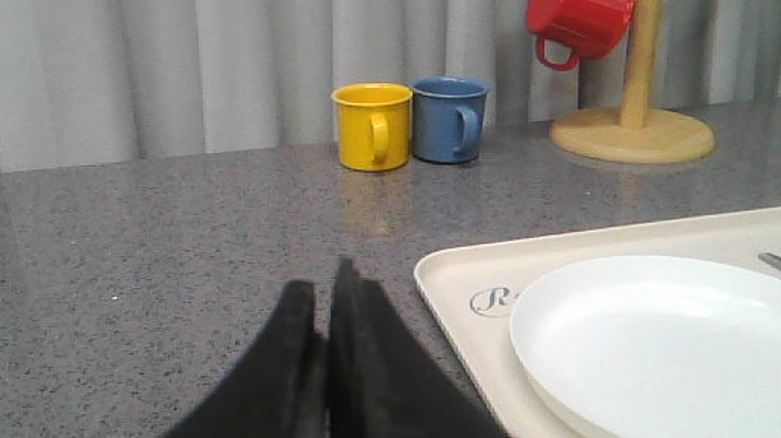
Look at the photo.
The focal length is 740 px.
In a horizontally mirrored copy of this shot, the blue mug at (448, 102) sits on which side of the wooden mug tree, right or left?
right
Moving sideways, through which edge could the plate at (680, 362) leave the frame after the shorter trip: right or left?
right
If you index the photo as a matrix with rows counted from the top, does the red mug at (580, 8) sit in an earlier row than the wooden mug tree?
yes
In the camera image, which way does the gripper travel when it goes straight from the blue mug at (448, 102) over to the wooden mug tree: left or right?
right
